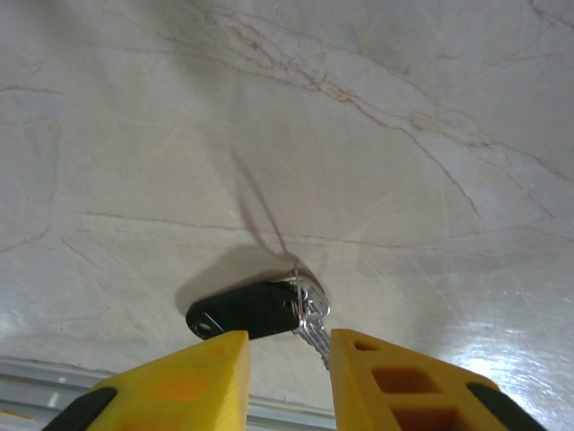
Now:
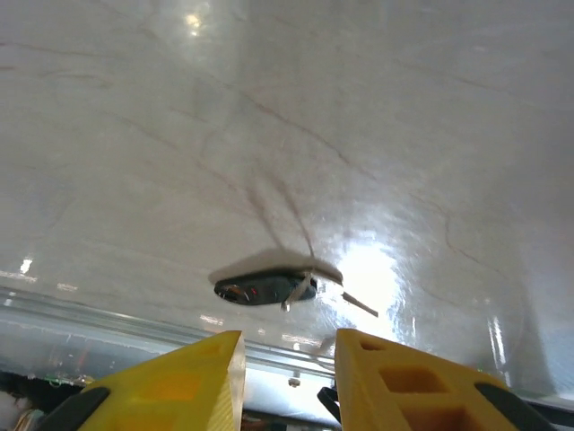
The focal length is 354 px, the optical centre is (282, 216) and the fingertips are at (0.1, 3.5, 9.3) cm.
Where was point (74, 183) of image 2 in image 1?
[59, 93]
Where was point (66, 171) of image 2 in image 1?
[47, 72]
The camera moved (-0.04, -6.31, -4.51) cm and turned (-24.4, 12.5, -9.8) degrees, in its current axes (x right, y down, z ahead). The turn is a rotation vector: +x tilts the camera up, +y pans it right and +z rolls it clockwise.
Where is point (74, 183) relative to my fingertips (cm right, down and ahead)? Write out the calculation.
Same point in image 1: (59, 93)
Lens distortion: small
With the camera's turn undone = (59, 93) rotated by (24.4, -12.5, 9.8) degrees = (-136, -264)
Disparity in y = -264 - 183 = -447 px
Pixels from centre = -264 - 216 = -480 px
Depth = (focal length * move down - pixels from centre * move ahead) / disparity = (354 * (-6.31) - (-480) * (-4.51)) / (-447) = (-2233.74 - 2164.8) / (-447) = -4398.54 / (-447) = 9.8 cm
Right of the camera = (x - centre x) * depth / focal length = (74 - 282) * 9.8 / 354 = -5.8 cm
Down from the camera = (y - centre y) * depth / focal length = (183 - 216) * 9.8 / 354 = -0.9 cm
Offset = (right, down, depth) - fingertips = (-5.8, -0.9, 9.8) - (0.1, 3.5, 9.3) = (-5.9, -4.4, 0.5) cm
Between the fingers? no
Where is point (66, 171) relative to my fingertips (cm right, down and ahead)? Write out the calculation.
Same point in image 1: (47, 72)
Lens distortion: small
With the camera's turn undone = (47, 72) rotated by (24.4, -12.5, 9.8) degrees = (-172, -327)
Disparity in y = -327 - 171 = -498 px
Pixels from centre = -327 - 216 = -543 px
Depth = (focal length * move down - pixels from centre * move ahead) / disparity = (354 * (-6.31) - (-543) * (-4.51)) / (-498) = (-2233.74 - 2448.93) / (-498) = -4682.67 / (-498) = 9.4 cm
Right of the camera = (x - centre x) * depth / focal length = (66 - 282) * 9.4 / 354 = -5.7 cm
Down from the camera = (y - centre y) * depth / focal length = (171 - 216) * 9.4 / 354 = -1.2 cm
Offset = (right, down, depth) - fingertips = (-5.7, -1.2, 9.4) - (0.1, 3.5, 9.3) = (-5.8, -4.7, 0.1) cm
Between the fingers? no
